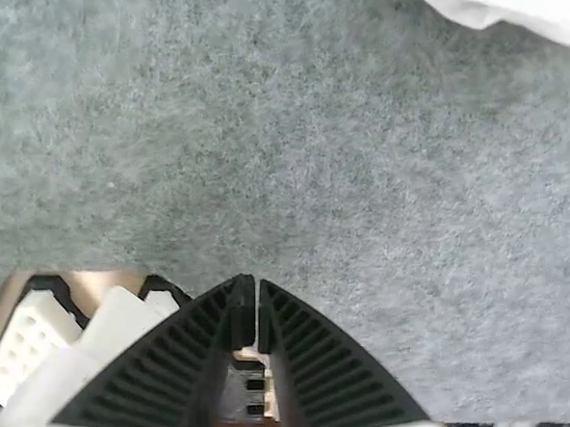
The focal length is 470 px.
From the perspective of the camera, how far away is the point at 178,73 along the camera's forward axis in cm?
19.1

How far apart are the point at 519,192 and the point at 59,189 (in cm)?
20.7

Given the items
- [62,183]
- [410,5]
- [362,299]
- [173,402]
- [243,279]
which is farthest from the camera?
[362,299]

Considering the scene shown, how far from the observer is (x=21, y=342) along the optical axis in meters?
0.217

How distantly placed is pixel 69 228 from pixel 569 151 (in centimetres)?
22.7

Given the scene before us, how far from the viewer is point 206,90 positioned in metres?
0.194

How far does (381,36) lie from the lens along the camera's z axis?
18.8cm

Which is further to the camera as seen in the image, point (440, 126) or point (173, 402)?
point (440, 126)

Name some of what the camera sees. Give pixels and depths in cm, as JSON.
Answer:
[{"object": "grey felt table cover", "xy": [258, 119], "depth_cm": 19.9}]

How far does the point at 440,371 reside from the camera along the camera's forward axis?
0.826 feet

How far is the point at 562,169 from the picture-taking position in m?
0.211

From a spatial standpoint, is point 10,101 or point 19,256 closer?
point 10,101

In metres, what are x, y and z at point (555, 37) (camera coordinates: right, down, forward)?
(0.103, -0.067, 0.177)

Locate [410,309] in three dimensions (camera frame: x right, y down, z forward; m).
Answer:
(0.063, 0.048, 0.236)

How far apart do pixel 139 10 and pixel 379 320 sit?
0.178m

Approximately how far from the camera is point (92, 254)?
0.218 metres

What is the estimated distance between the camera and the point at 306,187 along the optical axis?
0.691 ft

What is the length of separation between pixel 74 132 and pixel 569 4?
0.193 meters
